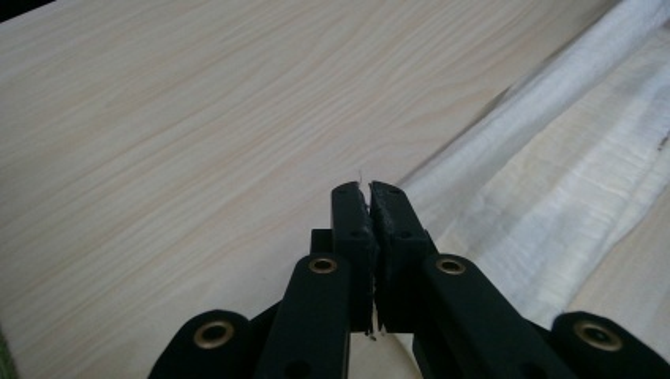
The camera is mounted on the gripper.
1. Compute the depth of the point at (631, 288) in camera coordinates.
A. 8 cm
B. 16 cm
B
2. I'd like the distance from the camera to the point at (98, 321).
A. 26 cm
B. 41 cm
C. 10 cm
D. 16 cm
D
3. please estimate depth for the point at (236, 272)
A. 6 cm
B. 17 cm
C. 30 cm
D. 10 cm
B
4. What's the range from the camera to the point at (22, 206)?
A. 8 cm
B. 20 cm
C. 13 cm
B
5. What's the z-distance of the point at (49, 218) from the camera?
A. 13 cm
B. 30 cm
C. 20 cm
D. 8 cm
C
